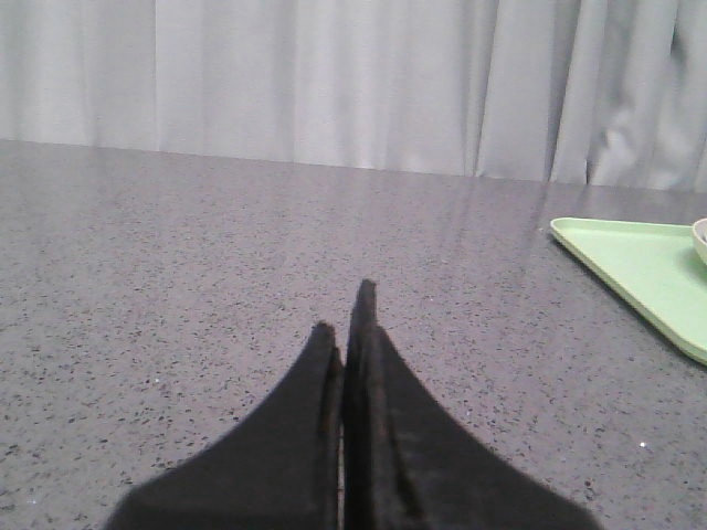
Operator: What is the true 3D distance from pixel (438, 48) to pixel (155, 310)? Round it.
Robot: around 0.53 meters
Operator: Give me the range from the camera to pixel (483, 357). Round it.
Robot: around 0.32 meters
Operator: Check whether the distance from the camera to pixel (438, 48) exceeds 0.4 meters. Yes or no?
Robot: yes
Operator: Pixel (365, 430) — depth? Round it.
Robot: around 0.09 meters
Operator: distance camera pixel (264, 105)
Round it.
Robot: around 0.73 meters
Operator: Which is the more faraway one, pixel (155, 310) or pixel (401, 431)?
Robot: pixel (155, 310)
